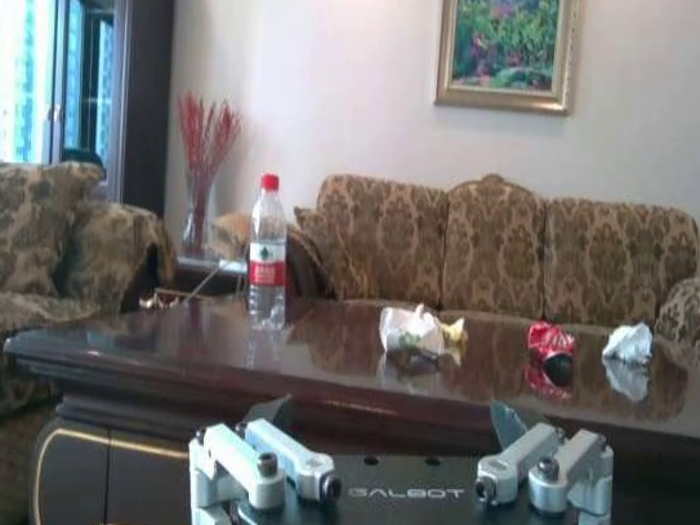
Measure the surface at (326, 289) to the surface at (567, 116), straight line.
[A] 1.21 m
[B] 2.40 m
[C] 3.38 m
[D] 1.71 m
[D] 1.71 m
Measure the surface at (670, 235) to the surface at (460, 63), straight line.
[A] 0.81 m
[B] 1.36 m
[B] 1.36 m
Measure the surface at (21, 392) to the surface at (98, 268), straight line.
[A] 0.39 m
[B] 1.77 m
[C] 3.76 m
[D] 0.83 m
[A] 0.39 m
Check whether the surface at (98, 268) lies at a greater depth than the surface at (670, 235).
[A] Yes
[B] No
[B] No
